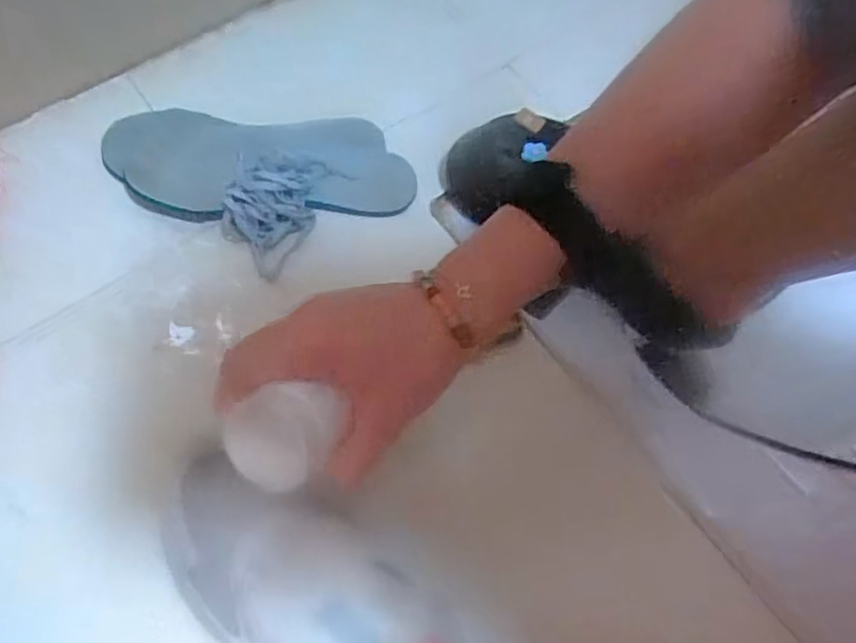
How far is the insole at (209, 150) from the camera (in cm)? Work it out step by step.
Edge pixels: (102, 164), (411, 166)
True size ≈ 24.6 cm
Size in the image = √((411 − 102)² + (166 − 164)²) = 309 px
Focal length ≈ 680 px
Distance from the camera = focal length × true size ÷ size in the image = 680 × 24.6 ÷ 309 = 54.1 cm
